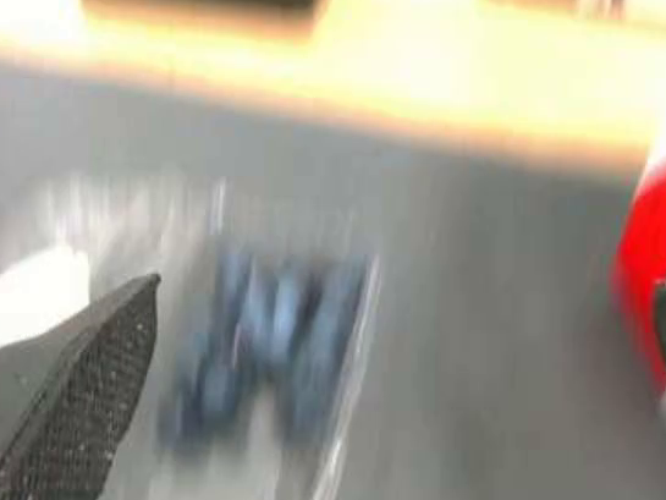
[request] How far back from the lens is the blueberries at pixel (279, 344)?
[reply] The distance from the camera to the blueberries at pixel (279, 344) is 33.7 cm.
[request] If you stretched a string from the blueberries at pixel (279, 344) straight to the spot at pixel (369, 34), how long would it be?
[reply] The distance of the blueberries at pixel (279, 344) from the spot at pixel (369, 34) is about 36.3 cm.
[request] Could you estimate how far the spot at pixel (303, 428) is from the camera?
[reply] In this image, the depth of the spot at pixel (303, 428) is roughly 29.9 cm.
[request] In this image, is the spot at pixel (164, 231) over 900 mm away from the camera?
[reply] no
